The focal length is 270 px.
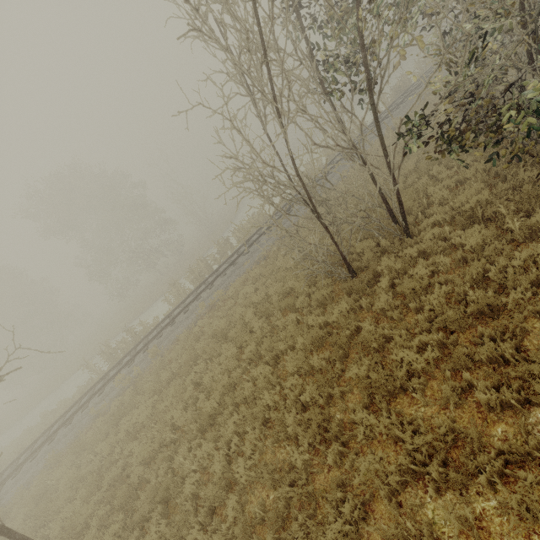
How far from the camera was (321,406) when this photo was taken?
5855 millimetres

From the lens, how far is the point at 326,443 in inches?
203

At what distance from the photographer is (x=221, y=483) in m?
5.65

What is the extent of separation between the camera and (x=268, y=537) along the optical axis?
427 cm

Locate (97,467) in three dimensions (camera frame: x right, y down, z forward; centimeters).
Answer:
(-558, 640, 873)

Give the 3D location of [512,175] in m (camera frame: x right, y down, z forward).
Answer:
(6.52, -2.53, 7.26)

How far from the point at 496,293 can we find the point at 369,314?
2646 millimetres

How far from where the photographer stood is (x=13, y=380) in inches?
1337

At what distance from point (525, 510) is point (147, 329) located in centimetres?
1952

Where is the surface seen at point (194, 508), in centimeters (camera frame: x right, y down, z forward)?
(-164, 516, 585)

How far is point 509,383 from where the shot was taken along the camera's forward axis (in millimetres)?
3889

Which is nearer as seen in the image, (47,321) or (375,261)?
(375,261)

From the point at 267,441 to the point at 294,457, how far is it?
3.96ft

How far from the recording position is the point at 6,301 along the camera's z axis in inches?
1332

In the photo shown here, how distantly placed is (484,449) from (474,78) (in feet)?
21.3

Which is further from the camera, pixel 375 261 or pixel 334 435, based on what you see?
pixel 375 261

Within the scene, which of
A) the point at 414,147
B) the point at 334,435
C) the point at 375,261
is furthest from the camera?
the point at 375,261

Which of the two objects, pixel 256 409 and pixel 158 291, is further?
pixel 158 291

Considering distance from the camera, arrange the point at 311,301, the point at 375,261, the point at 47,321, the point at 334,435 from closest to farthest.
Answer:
1. the point at 334,435
2. the point at 375,261
3. the point at 311,301
4. the point at 47,321

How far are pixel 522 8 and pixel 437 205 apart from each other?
4302 millimetres

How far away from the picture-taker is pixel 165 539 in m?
5.71
